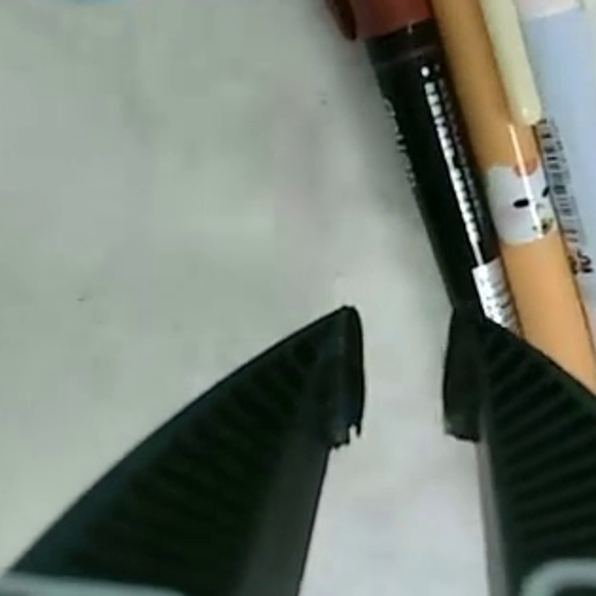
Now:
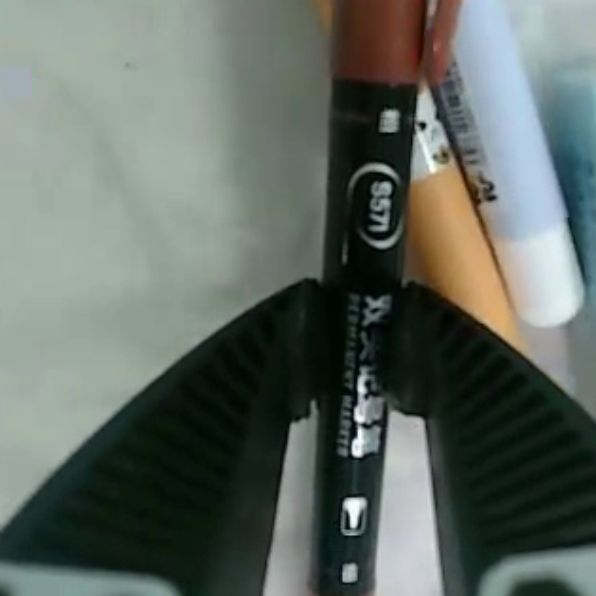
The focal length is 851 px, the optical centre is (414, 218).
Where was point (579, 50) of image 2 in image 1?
out of view
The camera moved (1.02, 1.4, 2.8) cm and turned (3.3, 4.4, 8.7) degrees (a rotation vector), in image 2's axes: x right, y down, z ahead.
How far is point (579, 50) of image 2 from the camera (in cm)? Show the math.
Same point in image 1: out of view, so can't triangulate
Depth: about 12.8 cm
